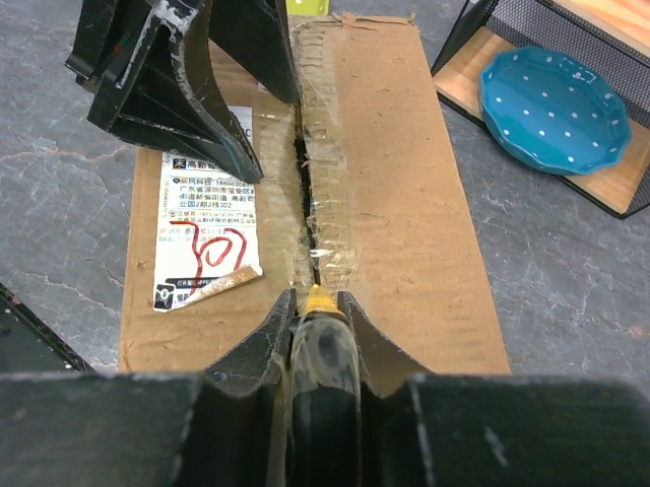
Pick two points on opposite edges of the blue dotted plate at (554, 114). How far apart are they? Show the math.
Physical span ≈ 19.6 cm
Opposite edges: (486, 69), (621, 159)
Span in the image = sqrt((621 - 486)^2 + (159 - 69)^2) = 162 px
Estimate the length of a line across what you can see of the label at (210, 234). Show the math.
Physical span ≈ 5.0 cm
Opposite edges: (158, 232), (256, 236)
Span in the image = sqrt((256 - 158)^2 + (236 - 232)^2) = 98 px
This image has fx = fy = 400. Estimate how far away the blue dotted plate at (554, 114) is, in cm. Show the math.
Distance = focal length * physical span / span in the image = 400 * 19.6 / 162 = 48.4 cm
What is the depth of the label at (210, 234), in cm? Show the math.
Distance = focal length * physical span / span in the image = 400 * 5.0 / 98 = 20.4 cm
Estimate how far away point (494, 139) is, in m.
0.51
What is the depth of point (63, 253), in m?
0.37
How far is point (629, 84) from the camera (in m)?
0.54
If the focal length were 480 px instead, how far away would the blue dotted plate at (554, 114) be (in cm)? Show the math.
Distance = focal length * physical span / span in the image = 480 * 19.6 / 162 = 58.1 cm
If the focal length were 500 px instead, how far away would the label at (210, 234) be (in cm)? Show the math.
Distance = focal length * physical span / span in the image = 500 * 5.0 / 98 = 25.5 cm
